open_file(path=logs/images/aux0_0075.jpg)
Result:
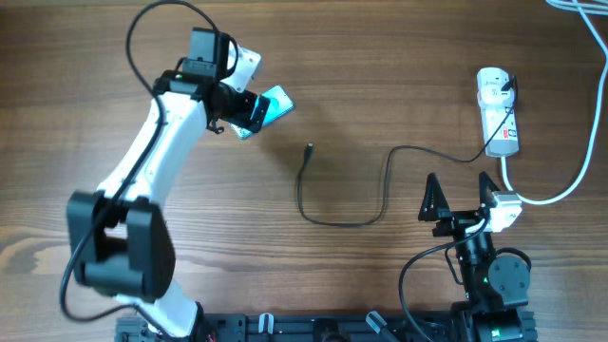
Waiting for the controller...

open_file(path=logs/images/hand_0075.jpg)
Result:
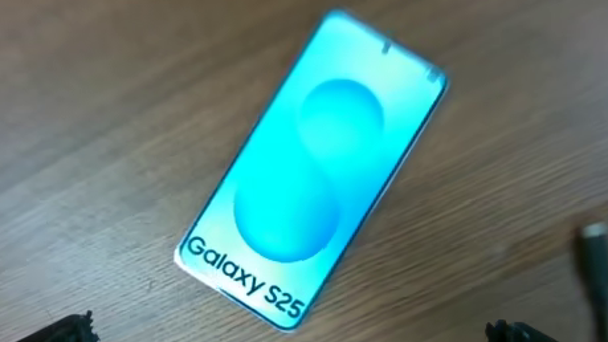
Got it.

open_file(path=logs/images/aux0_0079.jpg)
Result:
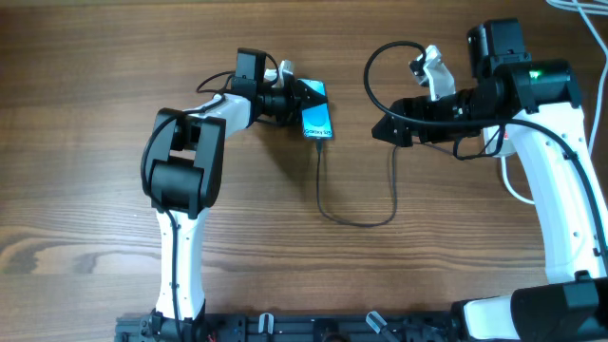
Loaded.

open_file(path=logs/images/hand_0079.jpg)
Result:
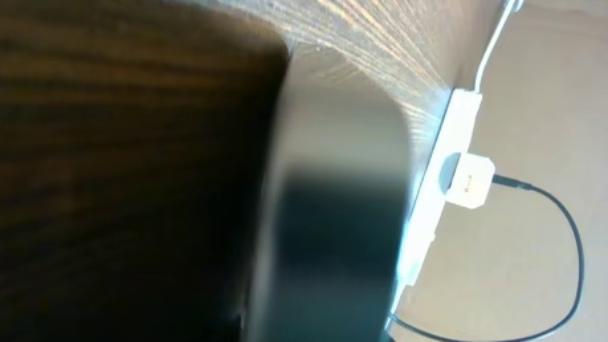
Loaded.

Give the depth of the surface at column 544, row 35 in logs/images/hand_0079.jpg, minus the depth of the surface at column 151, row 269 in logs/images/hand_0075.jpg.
50.3 cm
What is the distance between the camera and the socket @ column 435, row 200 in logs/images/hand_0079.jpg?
around 42.4 cm
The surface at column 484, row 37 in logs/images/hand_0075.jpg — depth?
around 21.5 cm
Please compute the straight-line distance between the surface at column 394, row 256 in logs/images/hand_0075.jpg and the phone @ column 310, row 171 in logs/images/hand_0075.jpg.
around 5.9 cm
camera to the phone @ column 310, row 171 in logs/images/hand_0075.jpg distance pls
around 20.6 cm
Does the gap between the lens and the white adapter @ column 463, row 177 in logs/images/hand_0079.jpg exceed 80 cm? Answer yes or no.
no
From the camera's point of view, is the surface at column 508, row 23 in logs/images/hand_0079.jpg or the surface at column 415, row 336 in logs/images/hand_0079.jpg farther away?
the surface at column 415, row 336 in logs/images/hand_0079.jpg
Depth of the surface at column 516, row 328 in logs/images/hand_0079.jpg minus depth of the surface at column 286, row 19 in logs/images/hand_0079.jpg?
around 71.2 cm
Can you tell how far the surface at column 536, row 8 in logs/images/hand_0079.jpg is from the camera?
around 71.5 cm
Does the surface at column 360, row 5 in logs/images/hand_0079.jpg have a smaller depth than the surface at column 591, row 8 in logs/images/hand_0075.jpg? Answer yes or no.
yes
